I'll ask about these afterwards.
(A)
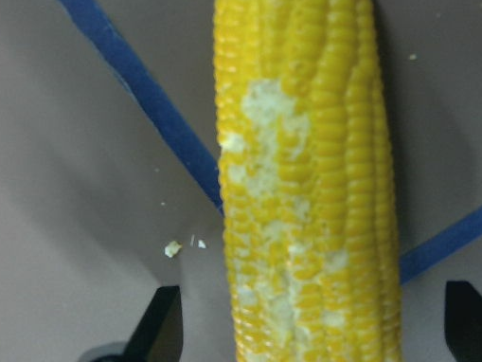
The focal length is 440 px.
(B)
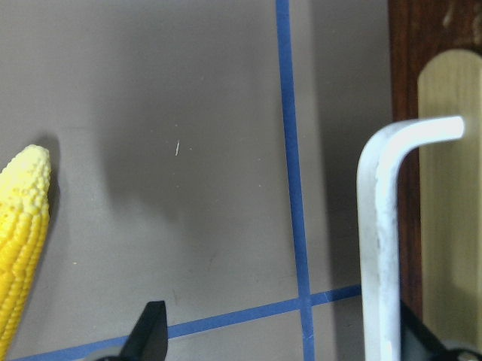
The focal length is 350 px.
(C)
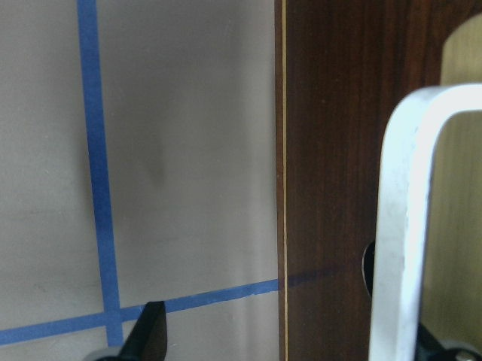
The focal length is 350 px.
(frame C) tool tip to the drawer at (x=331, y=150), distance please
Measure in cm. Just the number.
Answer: 8.9
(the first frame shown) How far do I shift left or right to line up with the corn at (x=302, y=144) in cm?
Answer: 0.6 left
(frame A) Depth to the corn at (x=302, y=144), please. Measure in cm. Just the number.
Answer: 10.6
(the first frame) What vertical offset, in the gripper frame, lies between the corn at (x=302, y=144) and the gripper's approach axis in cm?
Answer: 6.1 up
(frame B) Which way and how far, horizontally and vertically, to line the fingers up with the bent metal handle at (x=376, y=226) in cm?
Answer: 3.7 right; 4.4 up
